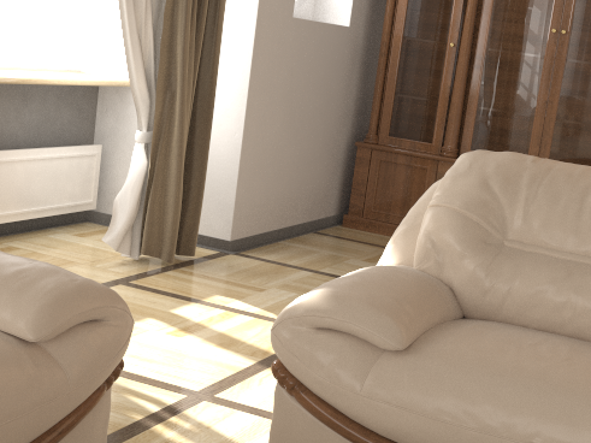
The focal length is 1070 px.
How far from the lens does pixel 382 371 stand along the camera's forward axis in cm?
255

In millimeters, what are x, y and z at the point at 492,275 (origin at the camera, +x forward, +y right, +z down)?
(2928, 546, 148)

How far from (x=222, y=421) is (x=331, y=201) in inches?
144

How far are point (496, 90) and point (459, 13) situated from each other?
0.52m

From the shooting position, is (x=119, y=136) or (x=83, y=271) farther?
(x=119, y=136)

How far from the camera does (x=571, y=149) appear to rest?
620 cm

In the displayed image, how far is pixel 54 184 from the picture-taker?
5466 mm

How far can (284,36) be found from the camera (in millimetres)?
5708

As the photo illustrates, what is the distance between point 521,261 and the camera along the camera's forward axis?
2.93 m

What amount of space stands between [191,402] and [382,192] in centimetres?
356

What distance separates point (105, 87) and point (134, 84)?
0.97 meters

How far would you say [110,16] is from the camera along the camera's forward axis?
227 inches

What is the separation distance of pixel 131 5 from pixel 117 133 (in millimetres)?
1229

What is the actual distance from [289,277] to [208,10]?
1347 mm

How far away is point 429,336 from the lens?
2.66 meters

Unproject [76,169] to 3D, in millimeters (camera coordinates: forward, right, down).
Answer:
(5607, -1133, -271)

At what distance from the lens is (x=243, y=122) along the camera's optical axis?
5482 millimetres

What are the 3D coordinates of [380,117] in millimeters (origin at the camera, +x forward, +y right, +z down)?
(6689, 538, -653)

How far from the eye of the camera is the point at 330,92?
6399 millimetres

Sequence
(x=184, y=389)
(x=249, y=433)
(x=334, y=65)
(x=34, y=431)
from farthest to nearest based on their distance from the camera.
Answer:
(x=334, y=65)
(x=184, y=389)
(x=249, y=433)
(x=34, y=431)

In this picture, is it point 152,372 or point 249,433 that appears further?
point 152,372

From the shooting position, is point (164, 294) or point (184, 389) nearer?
point (184, 389)

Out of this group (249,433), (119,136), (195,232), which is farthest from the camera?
(119,136)
